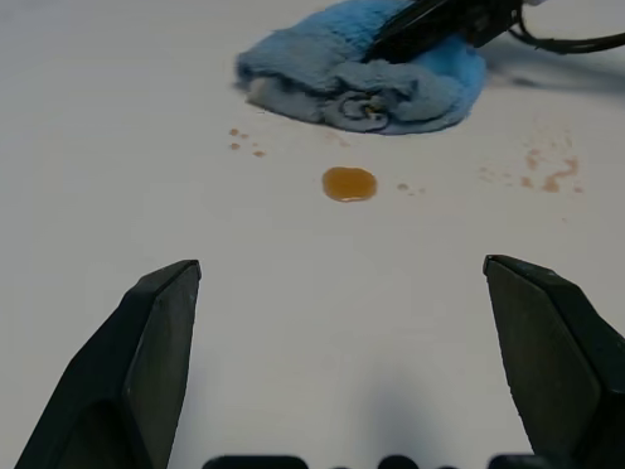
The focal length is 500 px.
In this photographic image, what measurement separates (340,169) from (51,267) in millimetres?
157

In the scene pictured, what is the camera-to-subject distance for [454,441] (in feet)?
0.539

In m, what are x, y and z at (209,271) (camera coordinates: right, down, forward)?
(-0.044, 0.016, 0.215)

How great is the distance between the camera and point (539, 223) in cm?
26.1

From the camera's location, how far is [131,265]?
0.214 meters

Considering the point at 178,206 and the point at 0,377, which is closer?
the point at 0,377

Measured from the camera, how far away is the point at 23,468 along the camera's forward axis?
0.215 feet

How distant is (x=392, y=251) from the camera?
0.771 feet

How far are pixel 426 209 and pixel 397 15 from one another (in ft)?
0.521

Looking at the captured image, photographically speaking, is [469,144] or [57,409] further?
[469,144]

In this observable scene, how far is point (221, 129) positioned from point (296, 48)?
0.267 ft

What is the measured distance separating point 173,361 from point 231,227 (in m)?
0.141

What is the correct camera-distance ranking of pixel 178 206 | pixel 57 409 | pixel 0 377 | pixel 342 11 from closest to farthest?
pixel 57 409 → pixel 0 377 → pixel 178 206 → pixel 342 11

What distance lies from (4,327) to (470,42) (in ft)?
1.077

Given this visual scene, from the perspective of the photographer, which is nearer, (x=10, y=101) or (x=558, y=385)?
(x=558, y=385)

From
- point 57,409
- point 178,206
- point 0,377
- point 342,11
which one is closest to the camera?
point 57,409

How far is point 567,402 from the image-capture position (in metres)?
0.083

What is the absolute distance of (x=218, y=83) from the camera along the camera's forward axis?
0.352m

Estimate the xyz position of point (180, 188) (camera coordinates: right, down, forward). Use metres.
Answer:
(-0.068, -0.024, 0.260)

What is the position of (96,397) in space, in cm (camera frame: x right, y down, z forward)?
(-3.3, 2.5, 7.5)

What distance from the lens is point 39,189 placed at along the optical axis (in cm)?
24.9

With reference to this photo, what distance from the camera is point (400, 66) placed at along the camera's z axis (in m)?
0.326

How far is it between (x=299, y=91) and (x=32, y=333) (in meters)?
0.218
